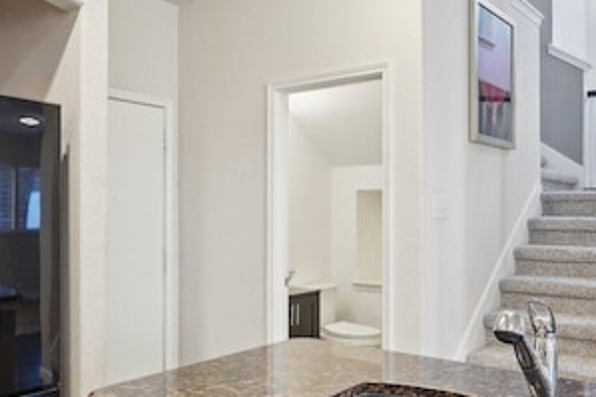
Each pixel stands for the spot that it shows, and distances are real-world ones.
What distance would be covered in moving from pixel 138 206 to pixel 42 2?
1.55 meters

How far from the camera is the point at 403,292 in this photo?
310 centimetres

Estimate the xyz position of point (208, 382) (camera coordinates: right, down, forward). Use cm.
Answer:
(-24, 49, 163)

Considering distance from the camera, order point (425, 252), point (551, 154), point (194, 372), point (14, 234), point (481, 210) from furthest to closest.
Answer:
point (551, 154) > point (481, 210) > point (425, 252) > point (14, 234) > point (194, 372)

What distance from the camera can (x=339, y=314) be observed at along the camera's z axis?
5.75 metres

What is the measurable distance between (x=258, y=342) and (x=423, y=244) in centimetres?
130

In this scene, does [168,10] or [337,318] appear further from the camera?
[337,318]

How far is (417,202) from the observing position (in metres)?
3.07

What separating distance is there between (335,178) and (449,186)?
8.08ft

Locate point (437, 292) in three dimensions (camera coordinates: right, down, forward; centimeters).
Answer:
(73, 49, 317)

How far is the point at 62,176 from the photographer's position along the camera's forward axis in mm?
2639

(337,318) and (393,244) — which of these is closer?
(393,244)

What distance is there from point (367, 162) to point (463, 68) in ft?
7.01

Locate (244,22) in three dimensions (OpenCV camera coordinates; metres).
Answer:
(-0.34, -1.11, 3.89)

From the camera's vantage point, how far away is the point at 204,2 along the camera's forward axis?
162 inches

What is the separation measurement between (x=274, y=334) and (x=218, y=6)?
215 centimetres

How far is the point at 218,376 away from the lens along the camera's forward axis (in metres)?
1.69

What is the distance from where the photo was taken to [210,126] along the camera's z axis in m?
4.06

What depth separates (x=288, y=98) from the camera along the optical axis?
381 cm

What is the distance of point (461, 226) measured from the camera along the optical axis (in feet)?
11.2

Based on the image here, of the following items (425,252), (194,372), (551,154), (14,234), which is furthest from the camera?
(551,154)

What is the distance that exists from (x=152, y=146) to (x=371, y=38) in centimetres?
169

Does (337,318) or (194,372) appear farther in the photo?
(337,318)
